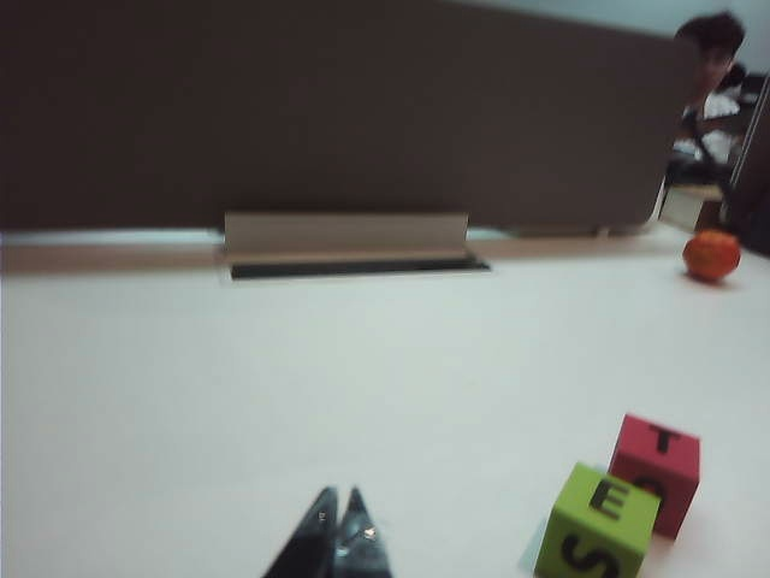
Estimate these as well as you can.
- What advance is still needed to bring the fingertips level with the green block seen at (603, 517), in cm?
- 14.3 cm
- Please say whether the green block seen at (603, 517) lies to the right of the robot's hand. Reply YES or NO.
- YES
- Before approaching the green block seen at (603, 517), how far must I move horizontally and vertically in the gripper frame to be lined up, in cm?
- 12.4 cm to the right, 17.9 cm down
